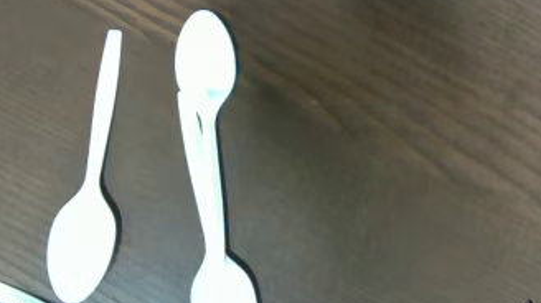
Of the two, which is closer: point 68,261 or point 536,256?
point 68,261

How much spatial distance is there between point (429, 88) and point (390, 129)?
4.0cm

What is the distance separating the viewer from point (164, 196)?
1.081ft

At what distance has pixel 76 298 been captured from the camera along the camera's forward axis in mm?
313

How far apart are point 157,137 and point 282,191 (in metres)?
0.085

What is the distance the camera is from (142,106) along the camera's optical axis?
0.338 m

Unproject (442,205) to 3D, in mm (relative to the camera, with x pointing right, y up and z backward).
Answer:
(109, -34, -341)

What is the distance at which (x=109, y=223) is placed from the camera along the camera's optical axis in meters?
0.320

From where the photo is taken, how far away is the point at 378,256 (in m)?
0.333

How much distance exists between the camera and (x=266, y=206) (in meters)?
0.333

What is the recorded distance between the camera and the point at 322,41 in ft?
1.160

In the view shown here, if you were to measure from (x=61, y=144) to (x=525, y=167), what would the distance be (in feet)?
0.971

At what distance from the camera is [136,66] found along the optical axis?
34.2 cm

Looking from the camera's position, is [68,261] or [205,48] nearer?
[68,261]

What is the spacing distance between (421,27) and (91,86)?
22.0cm

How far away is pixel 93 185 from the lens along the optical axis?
325mm

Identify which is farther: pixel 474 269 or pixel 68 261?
pixel 474 269

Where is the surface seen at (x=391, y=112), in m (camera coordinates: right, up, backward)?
(0.078, 0.025, -0.349)

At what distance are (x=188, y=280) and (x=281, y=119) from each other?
11.5 cm

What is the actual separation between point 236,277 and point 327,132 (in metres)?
0.107

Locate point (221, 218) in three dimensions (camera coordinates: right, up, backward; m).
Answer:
(-0.030, -0.041, -0.327)
